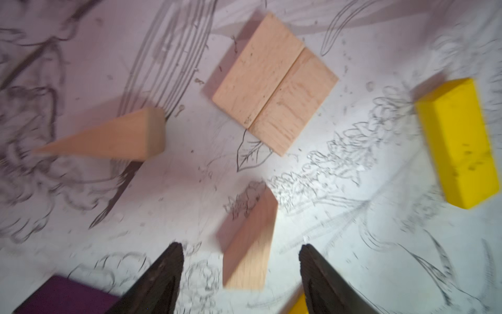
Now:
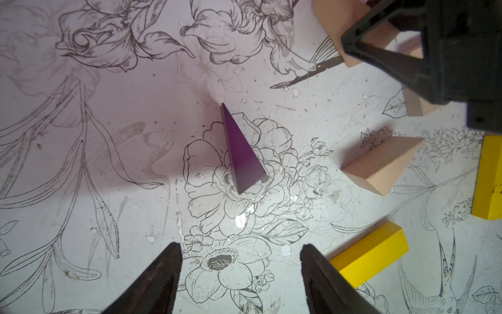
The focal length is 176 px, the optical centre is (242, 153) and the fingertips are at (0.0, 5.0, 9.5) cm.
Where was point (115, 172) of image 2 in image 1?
out of view
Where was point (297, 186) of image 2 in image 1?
[184, 294]
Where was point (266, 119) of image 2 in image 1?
[107, 256]
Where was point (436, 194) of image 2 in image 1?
[375, 208]
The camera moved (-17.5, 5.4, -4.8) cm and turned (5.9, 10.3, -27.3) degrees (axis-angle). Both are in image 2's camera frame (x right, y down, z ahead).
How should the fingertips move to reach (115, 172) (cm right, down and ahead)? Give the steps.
Match in image 1: out of view, so can't triangulate
Depth by eye ≈ 14.1 cm
Right of the camera = (x - centre x) × depth / focal length = (115 - 242) × 14.1 / 176 = -10.2 cm
Down from the camera = (y - centre y) × depth / focal length = (172 - 153) × 14.1 / 176 = 1.5 cm
Offset = (right, down, depth) - fingertips = (-10.2, 1.5, 14.1) - (0.0, 5.0, 9.5) = (-10.2, -3.5, 4.6) cm
Between the fingers? no
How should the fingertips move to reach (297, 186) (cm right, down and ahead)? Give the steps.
Match in image 1: (184, 294)
Lens distortion: small
With the camera's turn undone = (184, 294) rotated by (-5.9, -10.3, 27.3) degrees = (61, 285)
Parallax in x = 61 - 297 = -236 px
Pixels from centre = 61 - 242 = -181 px
Depth = (focal length × move right - pixels from centre × move ahead) / parallax = (176 × (-17.5) - (-181) × (-4.8)) / (-236) = (-3080 - 868.8) / (-236) = -3948.8 / (-236) = 16.7 cm
Right of the camera ≈ 5.2 cm
Down from the camera ≈ 2.9 cm
Offset = (right, down, depth) - fingertips = (5.2, 2.9, 16.7) - (0.0, 5.0, 9.5) = (5.2, -2.1, 7.2) cm
Between the fingers? no
